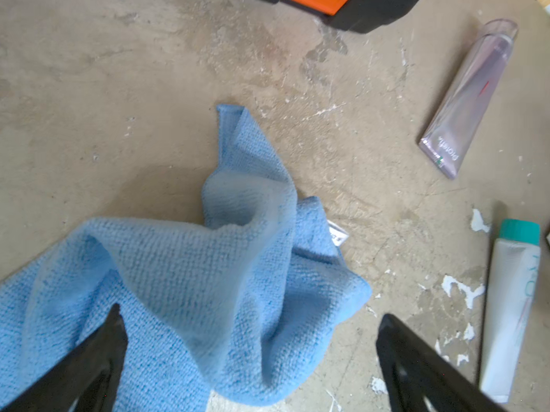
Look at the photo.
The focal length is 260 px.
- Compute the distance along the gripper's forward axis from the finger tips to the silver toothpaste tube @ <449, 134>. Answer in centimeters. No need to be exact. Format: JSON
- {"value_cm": 17}
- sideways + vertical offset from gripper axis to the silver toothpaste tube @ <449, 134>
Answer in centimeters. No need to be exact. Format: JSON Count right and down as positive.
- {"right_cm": 18, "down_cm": -2}
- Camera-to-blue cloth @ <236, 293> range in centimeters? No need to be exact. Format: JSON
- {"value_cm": 11}
